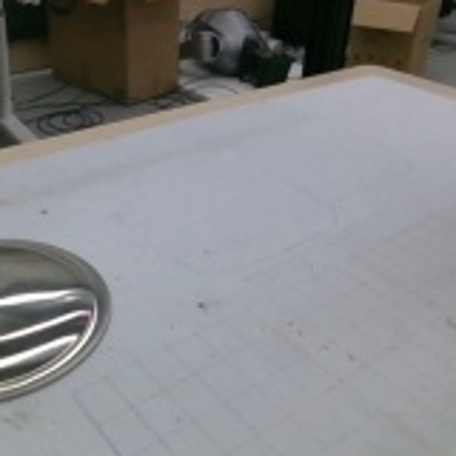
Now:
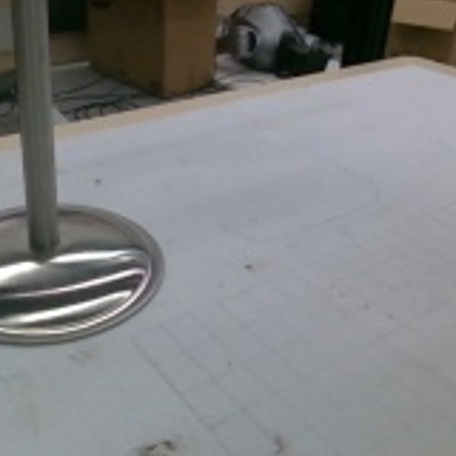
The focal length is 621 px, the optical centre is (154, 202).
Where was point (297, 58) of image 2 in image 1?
[261, 62]
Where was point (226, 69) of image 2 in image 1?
[190, 75]
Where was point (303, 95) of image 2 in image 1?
[262, 109]
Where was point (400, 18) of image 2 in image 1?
[361, 21]
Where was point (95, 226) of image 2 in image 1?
[38, 264]
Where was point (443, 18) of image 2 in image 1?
[402, 21]
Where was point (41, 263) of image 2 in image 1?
out of view
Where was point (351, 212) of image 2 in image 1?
[310, 238]
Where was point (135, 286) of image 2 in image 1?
[79, 331]
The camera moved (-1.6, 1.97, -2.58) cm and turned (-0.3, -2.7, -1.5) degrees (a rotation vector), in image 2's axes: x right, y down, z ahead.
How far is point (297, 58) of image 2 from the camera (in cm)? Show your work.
Match in image 1: (261, 62)
Lens distortion: small
With the camera's turn undone = (261, 62) rotated by (0.3, 2.7, 1.5) degrees = (295, 61)
Parallax in y = 61 − 58 = 3 px, too small to triangulate
Depth ≈ 265.6 cm
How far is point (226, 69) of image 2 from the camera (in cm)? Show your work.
Match in image 1: (190, 75)
Lens distortion: small
With the camera's turn undone = (190, 75) rotated by (0.3, 2.7, 1.5) degrees = (223, 72)
Parallax in x = 223 − 226 = -3 px, too small to triangulate
Depth ≈ 278.9 cm
